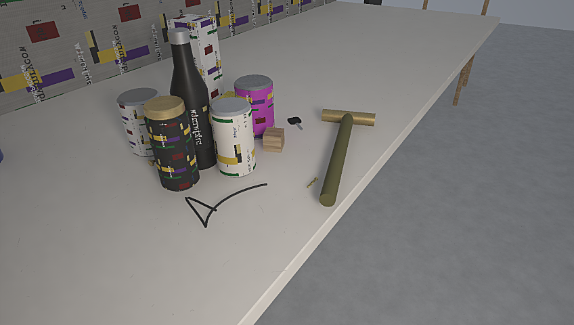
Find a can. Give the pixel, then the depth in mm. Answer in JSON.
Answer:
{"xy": [233, 136], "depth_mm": 565}

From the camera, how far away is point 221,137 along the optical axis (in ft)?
1.86

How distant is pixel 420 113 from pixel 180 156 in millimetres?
548

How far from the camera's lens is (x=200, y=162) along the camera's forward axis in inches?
24.67

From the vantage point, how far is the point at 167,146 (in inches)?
20.93

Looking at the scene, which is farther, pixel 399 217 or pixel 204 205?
pixel 399 217

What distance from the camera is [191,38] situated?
29.63 inches

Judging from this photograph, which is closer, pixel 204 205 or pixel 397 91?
pixel 204 205

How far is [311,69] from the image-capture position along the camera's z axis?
41.51 inches

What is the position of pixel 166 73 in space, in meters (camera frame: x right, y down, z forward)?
(-0.349, -0.259, 1.049)

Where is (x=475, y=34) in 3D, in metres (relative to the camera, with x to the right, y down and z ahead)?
(0.694, -0.470, 1.330)

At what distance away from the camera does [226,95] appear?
806 mm

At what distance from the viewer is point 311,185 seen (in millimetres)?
587

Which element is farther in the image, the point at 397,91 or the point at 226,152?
the point at 397,91

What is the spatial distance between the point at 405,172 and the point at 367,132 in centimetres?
111.6

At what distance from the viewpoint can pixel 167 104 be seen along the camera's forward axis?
52.2 cm

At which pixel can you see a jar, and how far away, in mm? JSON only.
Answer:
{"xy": [171, 142], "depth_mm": 529}

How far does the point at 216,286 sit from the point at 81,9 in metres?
0.84

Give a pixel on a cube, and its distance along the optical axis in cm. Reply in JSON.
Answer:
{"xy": [273, 139], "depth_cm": 66.5}

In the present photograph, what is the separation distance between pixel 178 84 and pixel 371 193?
1.24 m
